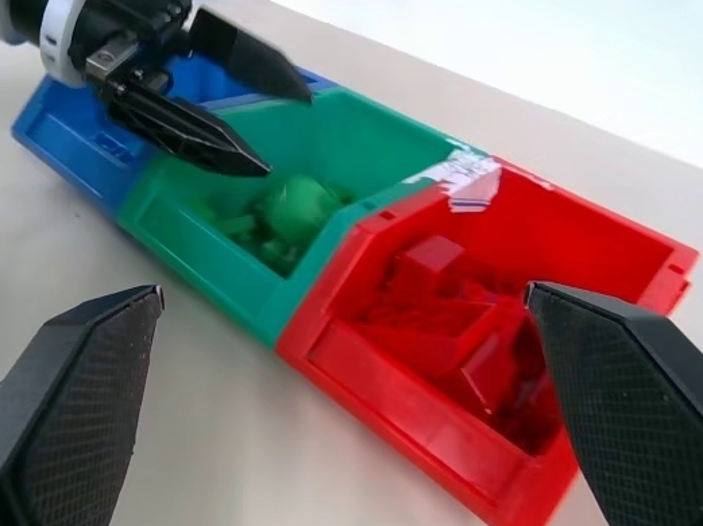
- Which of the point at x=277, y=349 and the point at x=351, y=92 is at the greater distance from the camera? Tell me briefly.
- the point at x=351, y=92
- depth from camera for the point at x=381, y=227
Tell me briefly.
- I'd say 23.8 centimetres.
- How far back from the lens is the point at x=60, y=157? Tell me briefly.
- Maybe 30.4 centimetres.
